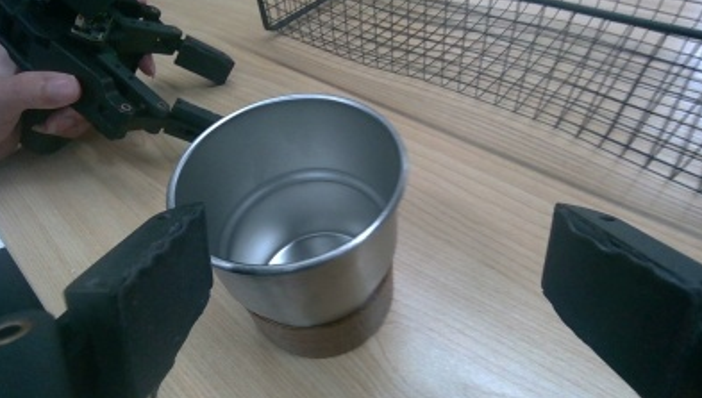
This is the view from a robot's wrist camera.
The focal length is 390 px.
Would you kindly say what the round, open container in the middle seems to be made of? Shiny metal
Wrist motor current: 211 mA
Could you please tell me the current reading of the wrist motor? 211 mA
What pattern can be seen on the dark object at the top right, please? A grid of crossing wires
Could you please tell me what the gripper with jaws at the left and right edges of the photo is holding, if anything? Nothing, its jaws are open
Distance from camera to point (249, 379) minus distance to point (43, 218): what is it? -7.4 cm
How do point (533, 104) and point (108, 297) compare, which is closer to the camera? Point (108, 297)
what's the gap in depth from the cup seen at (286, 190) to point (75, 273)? 3.1 cm
